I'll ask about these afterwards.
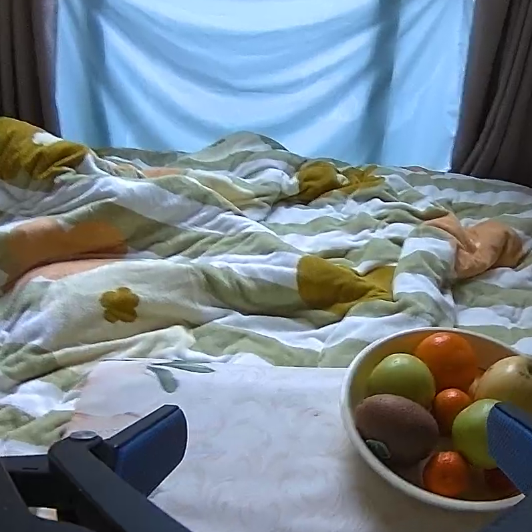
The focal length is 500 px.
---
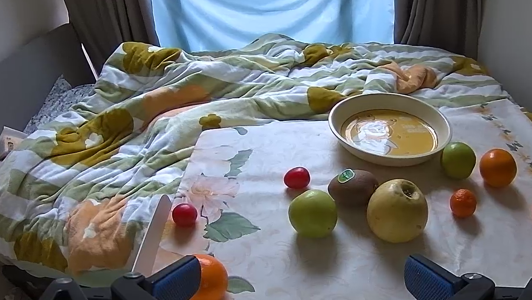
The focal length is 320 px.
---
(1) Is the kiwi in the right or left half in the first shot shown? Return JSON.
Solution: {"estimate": "right"}
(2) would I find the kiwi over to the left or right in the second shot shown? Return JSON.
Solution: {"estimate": "right"}
